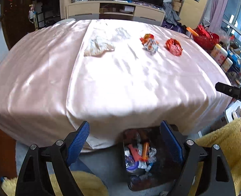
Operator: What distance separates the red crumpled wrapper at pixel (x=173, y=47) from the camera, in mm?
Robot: Looks like 272 millimetres.
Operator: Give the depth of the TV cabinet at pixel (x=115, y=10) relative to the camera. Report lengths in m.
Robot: It's 1.155 metres away.
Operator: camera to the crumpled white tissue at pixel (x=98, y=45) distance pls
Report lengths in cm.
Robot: I'd say 20.4 centimetres.
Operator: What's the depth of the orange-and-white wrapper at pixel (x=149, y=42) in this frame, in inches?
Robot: The camera is 9.8 inches from the orange-and-white wrapper at pixel (x=149, y=42).
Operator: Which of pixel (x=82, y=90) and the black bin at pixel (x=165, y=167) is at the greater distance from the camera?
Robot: The farther one is the black bin at pixel (x=165, y=167).
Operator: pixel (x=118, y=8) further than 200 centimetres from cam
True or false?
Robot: false
